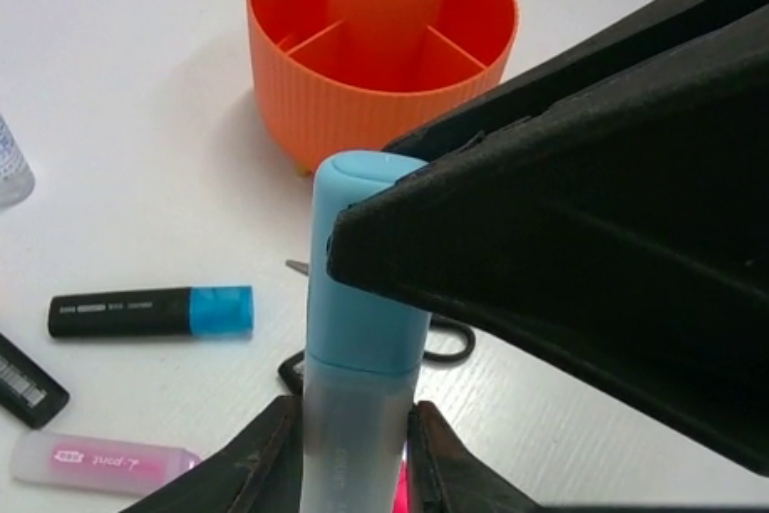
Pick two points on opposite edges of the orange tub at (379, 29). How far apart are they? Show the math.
Real size ≈ 14.0 cm
Edge pixels: (252, 50), (508, 50)
Size in the image = 508 - 252 = 256 px
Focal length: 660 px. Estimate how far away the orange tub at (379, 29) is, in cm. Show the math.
Distance = focal length * real size / size in the image = 660 * 14.0 / 256 = 36.1 cm
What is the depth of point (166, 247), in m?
0.374
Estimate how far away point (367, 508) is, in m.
0.156
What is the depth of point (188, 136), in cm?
41.2
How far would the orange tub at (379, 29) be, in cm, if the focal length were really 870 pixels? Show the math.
Distance = focal length * real size / size in the image = 870 * 14.0 / 256 = 47.6 cm
